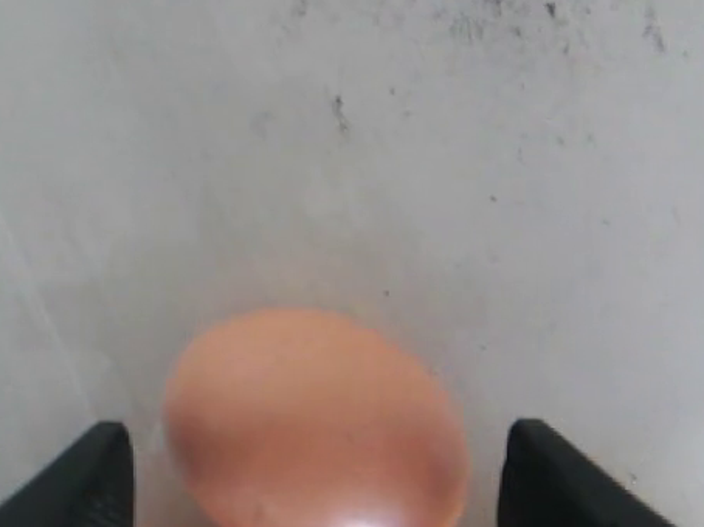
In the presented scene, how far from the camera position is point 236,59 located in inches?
5.73

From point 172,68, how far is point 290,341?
57mm

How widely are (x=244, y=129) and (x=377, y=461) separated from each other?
0.224 feet

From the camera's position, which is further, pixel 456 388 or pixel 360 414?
pixel 456 388

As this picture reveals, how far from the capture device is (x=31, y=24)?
14.1 cm

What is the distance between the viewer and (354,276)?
6.08 inches

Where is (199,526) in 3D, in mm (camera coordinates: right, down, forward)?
(-32, 55, 158)

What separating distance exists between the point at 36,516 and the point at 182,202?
75mm

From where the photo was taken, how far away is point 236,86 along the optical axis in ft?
0.480

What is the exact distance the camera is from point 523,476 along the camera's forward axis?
0.107m

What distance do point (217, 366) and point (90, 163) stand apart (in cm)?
4.8

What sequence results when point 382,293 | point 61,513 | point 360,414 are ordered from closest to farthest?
point 61,513
point 360,414
point 382,293

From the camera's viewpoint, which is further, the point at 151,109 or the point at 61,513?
the point at 151,109

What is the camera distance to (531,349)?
16.1 centimetres

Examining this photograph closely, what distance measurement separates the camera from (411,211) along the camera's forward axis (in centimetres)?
15.4

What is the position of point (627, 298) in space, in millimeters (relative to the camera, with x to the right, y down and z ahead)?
(57, 7, 161)

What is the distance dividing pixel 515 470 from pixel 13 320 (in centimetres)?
9.9

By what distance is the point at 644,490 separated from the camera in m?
0.168

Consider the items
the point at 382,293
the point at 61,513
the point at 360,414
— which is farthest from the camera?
the point at 382,293

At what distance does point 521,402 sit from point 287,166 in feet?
0.227

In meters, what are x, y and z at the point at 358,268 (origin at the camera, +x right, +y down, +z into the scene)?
(0.001, 0.001, 0.154)

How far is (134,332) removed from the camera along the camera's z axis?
15.1cm

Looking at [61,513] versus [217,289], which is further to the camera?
[217,289]
